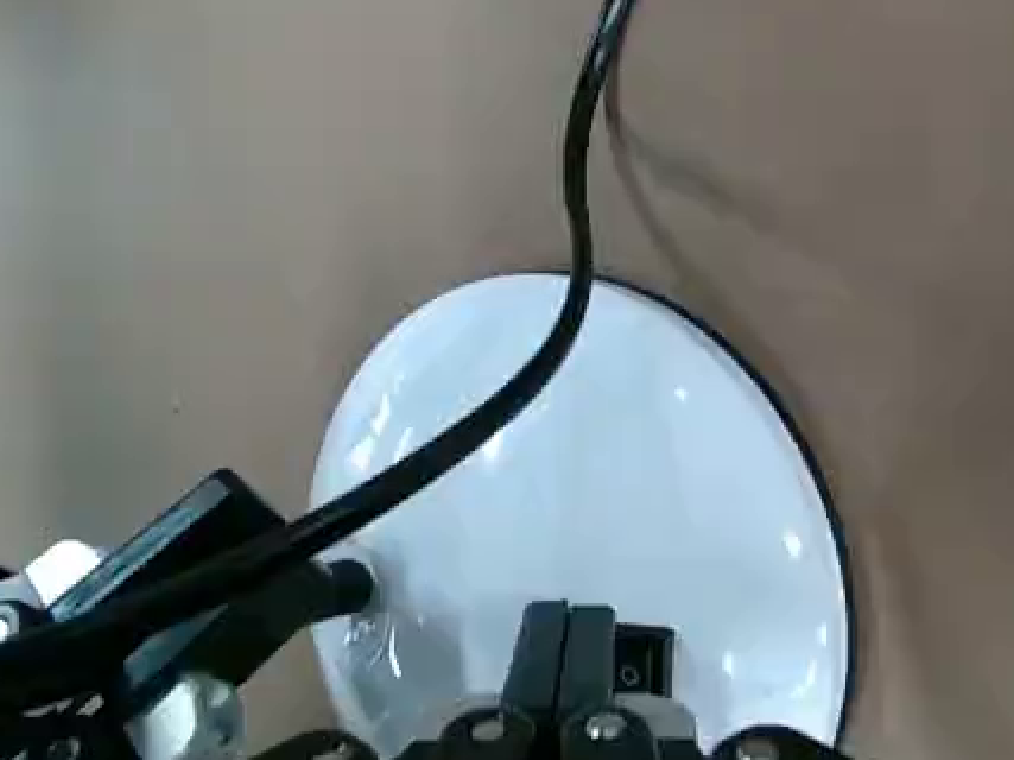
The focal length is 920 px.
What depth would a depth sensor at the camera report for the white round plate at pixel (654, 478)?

Close to 7.3 in.

